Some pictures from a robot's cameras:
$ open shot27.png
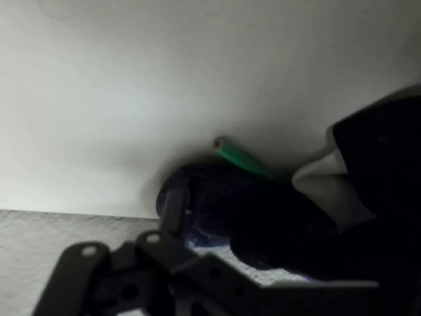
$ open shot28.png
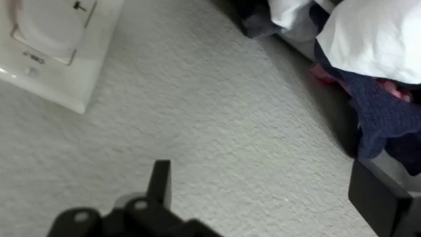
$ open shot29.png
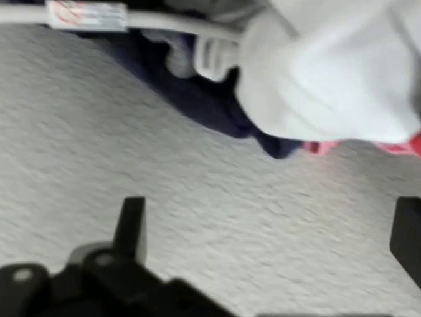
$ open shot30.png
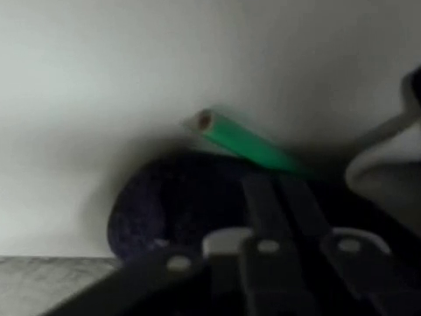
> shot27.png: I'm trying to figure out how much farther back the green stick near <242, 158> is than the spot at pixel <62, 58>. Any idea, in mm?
53
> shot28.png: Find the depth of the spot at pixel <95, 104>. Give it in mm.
200
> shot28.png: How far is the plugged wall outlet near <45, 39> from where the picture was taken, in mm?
180
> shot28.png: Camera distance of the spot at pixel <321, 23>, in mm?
311
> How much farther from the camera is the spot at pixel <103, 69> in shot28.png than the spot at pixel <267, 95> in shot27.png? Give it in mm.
57
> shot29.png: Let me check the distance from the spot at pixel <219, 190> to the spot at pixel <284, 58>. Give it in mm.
133
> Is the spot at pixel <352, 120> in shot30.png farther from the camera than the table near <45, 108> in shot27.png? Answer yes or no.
Yes
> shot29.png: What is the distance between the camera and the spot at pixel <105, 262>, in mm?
111
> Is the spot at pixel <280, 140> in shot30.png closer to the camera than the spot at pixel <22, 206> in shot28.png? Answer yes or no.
No
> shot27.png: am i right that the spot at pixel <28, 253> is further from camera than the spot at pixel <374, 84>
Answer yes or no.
Yes
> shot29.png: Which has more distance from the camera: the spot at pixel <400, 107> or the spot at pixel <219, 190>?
spot at pixel <219, 190>
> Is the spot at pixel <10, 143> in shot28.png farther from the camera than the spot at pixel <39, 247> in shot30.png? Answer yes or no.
No
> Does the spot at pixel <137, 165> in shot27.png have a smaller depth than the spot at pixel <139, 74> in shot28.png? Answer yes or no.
Yes
